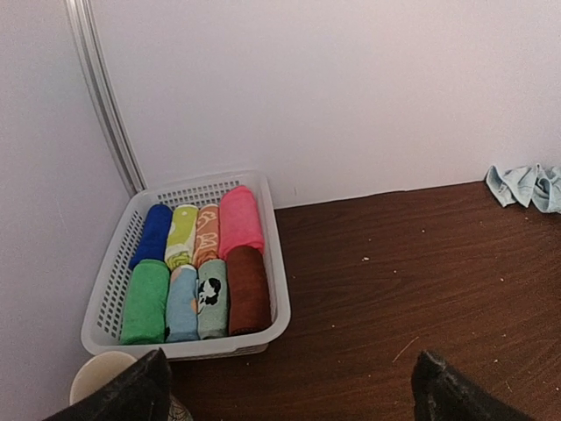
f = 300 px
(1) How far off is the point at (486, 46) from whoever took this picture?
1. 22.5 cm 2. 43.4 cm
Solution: 2
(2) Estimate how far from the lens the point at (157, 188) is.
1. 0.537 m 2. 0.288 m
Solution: 1
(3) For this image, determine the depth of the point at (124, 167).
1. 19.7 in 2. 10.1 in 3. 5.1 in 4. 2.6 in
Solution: 1
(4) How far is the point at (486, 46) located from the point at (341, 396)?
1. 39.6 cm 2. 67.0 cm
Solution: 2
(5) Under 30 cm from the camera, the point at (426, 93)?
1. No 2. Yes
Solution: 1
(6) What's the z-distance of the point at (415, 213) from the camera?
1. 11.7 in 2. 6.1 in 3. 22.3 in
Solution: 3
